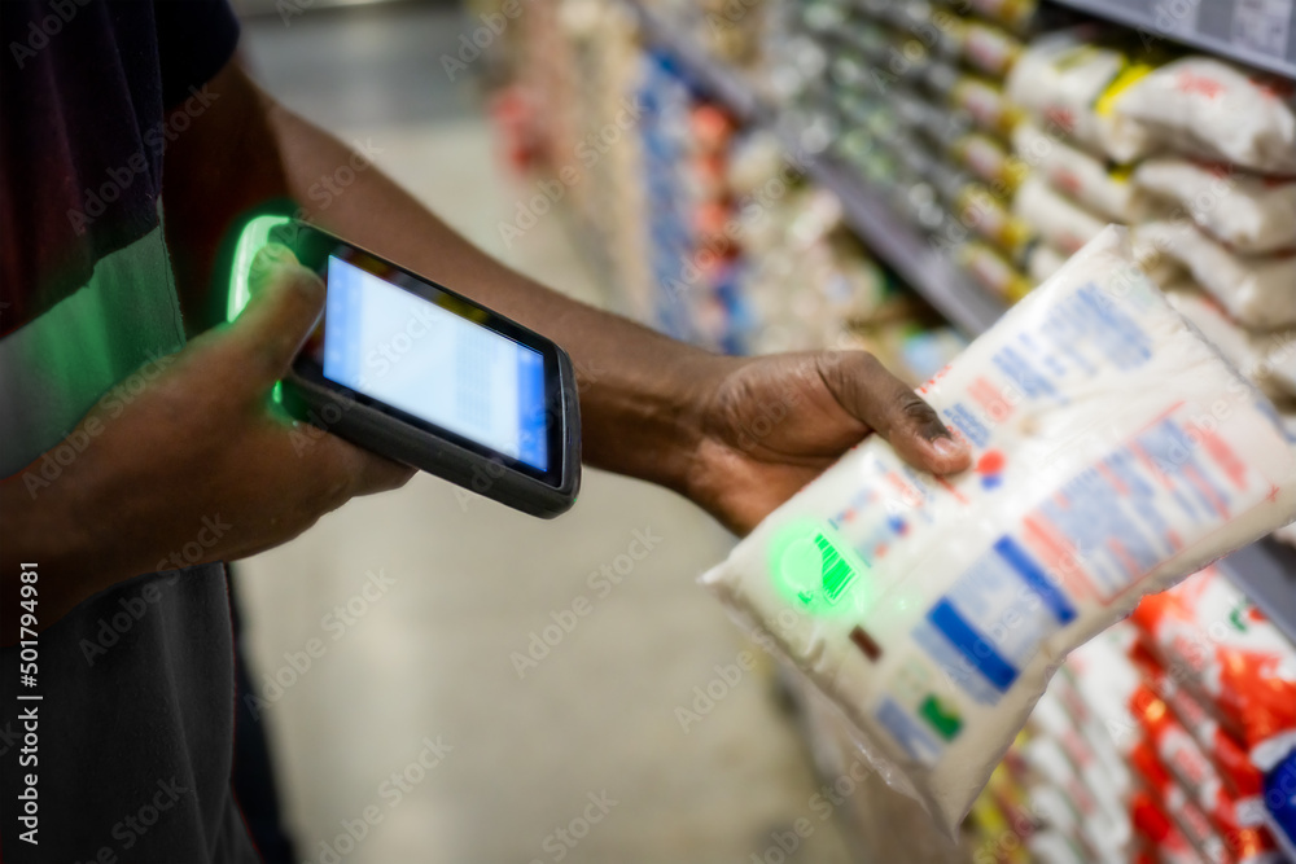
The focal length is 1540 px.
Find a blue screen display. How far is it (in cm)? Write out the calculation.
Pixel: (434, 365)
Opposite edges: (328, 301), (546, 430)
Size in the image = sqrt((546 - 328)**2 + (430 - 301)**2) = 253 px
Real size ~ 9.5 cm
Distance from the camera = focal length * real size / size in the image = 1540 * 9.5 / 253 = 57.8 cm
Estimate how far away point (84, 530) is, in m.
0.485
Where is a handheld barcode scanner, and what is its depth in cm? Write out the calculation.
Pixel: (427, 375)
Opposite edges: (235, 245), (579, 478)
Size in the image = sqrt((579 - 235)**2 + (478 - 245)**2) = 415 px
Real size ~ 15.5 cm
Distance from the camera = focal length * real size / size in the image = 1540 * 15.5 / 415 = 57.5 cm
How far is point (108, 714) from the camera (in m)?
0.542
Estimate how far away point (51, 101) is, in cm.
52.6
